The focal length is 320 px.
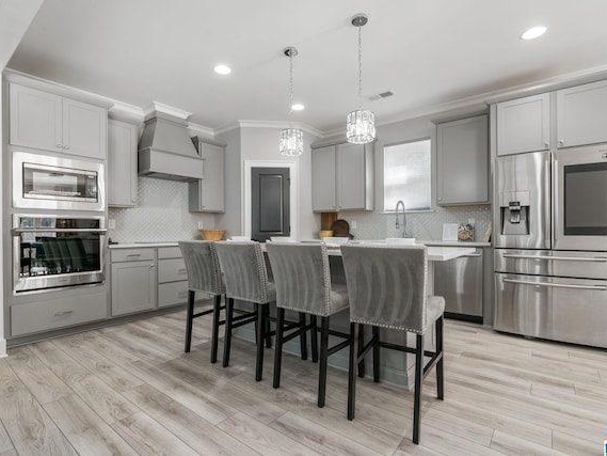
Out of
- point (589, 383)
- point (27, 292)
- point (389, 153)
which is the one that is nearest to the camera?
point (589, 383)

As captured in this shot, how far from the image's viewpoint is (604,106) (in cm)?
288

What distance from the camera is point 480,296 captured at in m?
3.55

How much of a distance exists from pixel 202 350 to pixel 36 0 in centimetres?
267

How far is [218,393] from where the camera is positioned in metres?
2.10

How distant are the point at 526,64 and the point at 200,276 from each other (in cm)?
371

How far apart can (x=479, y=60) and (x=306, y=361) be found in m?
3.20

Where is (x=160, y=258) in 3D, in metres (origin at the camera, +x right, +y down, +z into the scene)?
(-1.78, 0.39, 4.03)

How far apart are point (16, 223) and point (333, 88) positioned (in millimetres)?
3389

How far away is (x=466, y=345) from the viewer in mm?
2954

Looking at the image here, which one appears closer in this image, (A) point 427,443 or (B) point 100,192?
(A) point 427,443

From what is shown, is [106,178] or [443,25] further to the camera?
[106,178]

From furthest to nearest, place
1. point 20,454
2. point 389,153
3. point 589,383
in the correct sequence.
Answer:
point 389,153
point 589,383
point 20,454

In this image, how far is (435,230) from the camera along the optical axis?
4332 mm

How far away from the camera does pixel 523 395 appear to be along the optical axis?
2.05 metres

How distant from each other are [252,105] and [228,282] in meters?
2.68

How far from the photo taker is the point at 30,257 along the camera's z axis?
2.96 m

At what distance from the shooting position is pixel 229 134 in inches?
199

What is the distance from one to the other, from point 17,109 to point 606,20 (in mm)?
4974

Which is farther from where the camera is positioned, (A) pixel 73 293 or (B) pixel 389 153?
(B) pixel 389 153

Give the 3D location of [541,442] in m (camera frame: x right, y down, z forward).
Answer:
(1.18, 1.06, 1.60)

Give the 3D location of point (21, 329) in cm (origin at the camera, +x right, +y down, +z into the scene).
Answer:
(-254, 91, 291)

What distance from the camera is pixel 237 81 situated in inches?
140
